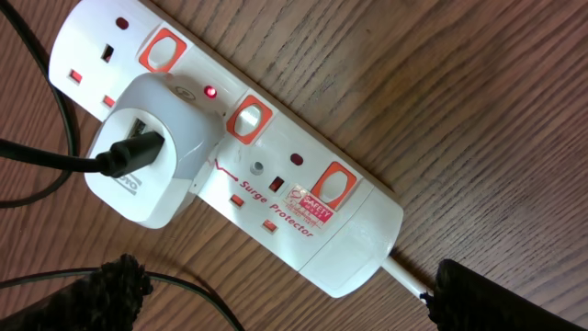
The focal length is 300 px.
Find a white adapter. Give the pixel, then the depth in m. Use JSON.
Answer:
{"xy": [167, 191], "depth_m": 0.131}

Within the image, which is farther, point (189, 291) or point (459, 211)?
point (189, 291)

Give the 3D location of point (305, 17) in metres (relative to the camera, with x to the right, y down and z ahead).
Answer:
(0.007, -0.075, 0.152)

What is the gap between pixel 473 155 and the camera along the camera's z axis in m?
0.158

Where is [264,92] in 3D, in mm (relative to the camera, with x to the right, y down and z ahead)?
(-15, -39, 160)

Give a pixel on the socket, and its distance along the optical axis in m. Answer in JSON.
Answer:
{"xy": [303, 198], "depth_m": 0.154}

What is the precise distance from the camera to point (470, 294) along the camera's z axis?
0.253 feet

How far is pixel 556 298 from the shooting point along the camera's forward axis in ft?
0.566

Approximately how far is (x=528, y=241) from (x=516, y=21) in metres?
0.117

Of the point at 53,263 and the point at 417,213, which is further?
the point at 53,263

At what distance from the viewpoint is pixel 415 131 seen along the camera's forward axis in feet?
0.522

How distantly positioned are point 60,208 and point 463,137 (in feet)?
0.899

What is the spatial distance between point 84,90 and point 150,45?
0.049 m

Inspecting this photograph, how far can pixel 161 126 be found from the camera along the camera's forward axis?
0.121 metres

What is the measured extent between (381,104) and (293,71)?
0.165 feet

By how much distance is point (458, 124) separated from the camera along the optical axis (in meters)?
0.155

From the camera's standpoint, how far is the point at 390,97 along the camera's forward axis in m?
0.156

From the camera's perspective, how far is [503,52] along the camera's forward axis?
14.2cm

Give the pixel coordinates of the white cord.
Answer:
[403,272]

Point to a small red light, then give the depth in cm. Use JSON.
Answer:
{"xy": [211, 93], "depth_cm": 14.7}

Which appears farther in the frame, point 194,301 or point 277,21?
point 194,301
